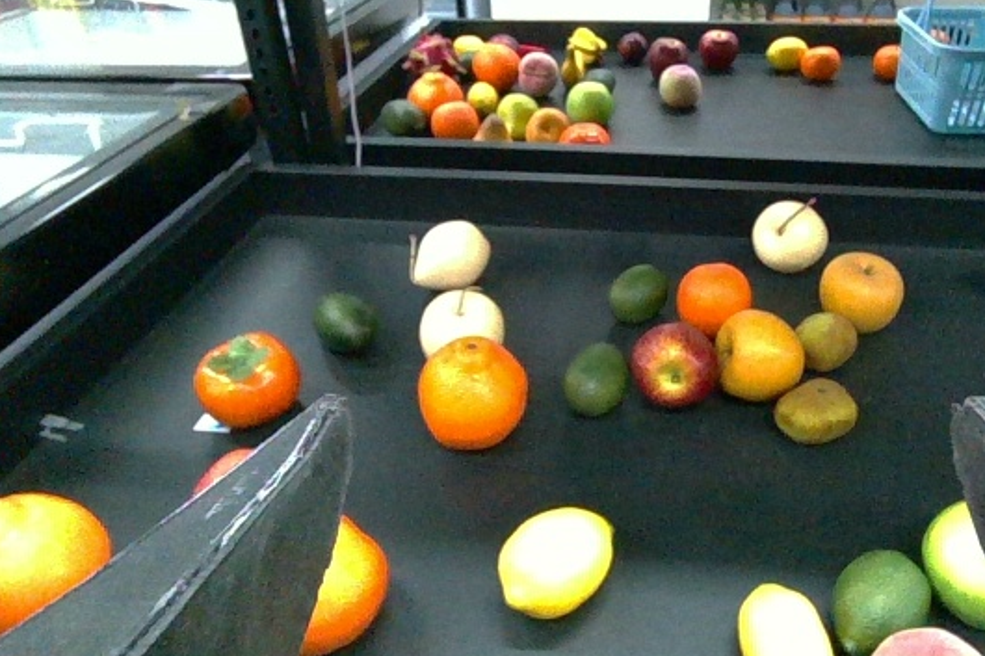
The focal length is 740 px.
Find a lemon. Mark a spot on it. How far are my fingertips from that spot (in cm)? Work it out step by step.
Where the fingertips would meet: at (644, 424), depth ≈ 10.0 cm
Lemon: at (552, 558), depth ≈ 49.7 cm
Forward = object depth − fingertip depth = 49.7 − 10.0 = 39.7 cm
Right of the fingertips ≈ -3.0 cm
Down from the fingertips ≈ 18.0 cm
Distance = √(forward² + right² + down²) = √(39.7² + (-3.0)² + 18.0²) = 43.7 cm
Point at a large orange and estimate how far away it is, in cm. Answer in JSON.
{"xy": [471, 391], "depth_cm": 61.8}
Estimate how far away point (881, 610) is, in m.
0.474
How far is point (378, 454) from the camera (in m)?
0.648
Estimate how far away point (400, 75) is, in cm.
145.6
